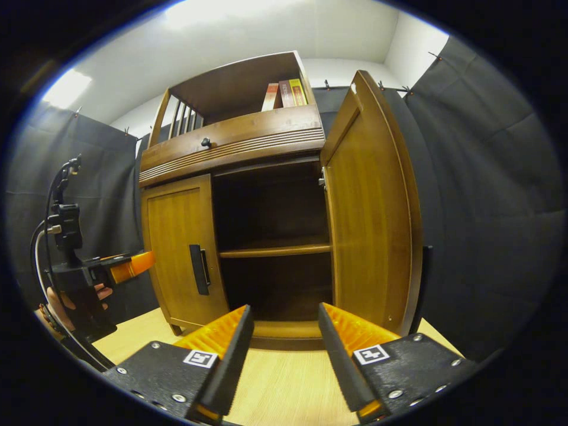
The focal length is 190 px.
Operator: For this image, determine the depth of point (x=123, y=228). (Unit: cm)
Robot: 83.5 centimetres
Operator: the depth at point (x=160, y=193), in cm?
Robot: 39.5 centimetres
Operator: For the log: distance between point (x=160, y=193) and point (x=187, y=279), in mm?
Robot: 249 millimetres
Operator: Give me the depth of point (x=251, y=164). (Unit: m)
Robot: 0.414 metres
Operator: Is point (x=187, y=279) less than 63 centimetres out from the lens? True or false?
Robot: true
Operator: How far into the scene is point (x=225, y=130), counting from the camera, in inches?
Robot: 16.1 inches
